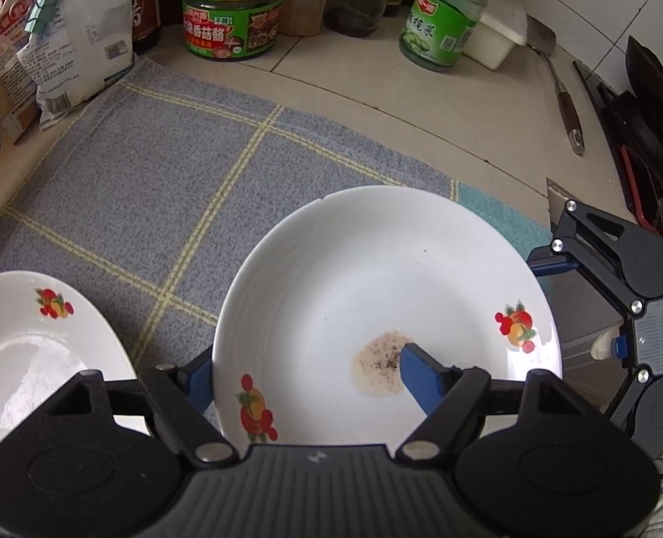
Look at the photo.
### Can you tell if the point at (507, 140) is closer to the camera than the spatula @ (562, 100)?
Yes

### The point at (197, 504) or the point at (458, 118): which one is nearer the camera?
The point at (197, 504)

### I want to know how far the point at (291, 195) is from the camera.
233 millimetres

